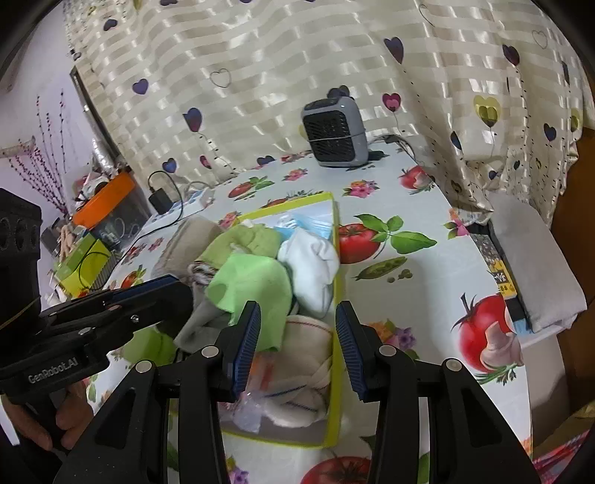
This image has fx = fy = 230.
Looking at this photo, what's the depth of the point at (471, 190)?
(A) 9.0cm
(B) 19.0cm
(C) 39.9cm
C
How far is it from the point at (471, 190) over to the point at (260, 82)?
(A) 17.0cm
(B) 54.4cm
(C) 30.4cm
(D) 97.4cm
B
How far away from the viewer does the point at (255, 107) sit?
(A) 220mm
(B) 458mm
B
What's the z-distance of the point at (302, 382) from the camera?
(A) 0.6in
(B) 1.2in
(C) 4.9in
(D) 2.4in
C
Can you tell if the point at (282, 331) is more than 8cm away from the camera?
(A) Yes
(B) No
A
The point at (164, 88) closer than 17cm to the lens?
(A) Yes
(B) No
B
